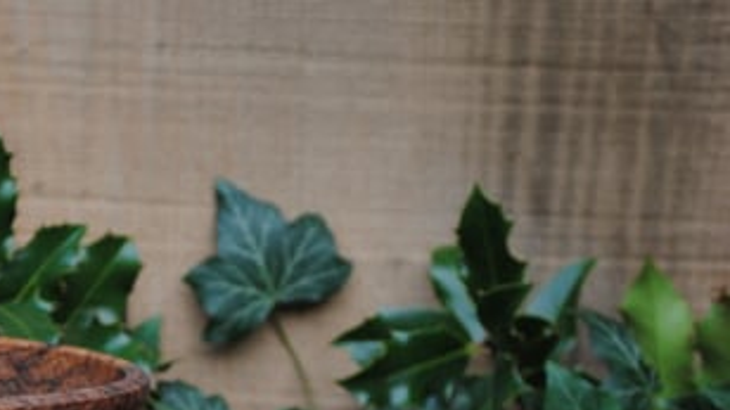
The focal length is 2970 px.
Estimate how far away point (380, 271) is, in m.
1.247
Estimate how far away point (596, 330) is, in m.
1.219
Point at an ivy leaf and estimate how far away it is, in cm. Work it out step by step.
Location: (261, 266)
Opposite edges: (200, 302), (328, 228)
Apparent size = √((328 − 200)² + (302 − 228)²) = 148 px
Actual size ≈ 6.1 cm
Distance = focal length × actual size / apparent size = 2970 × 6.1 / 148 = 122.4 cm
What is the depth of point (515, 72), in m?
1.227
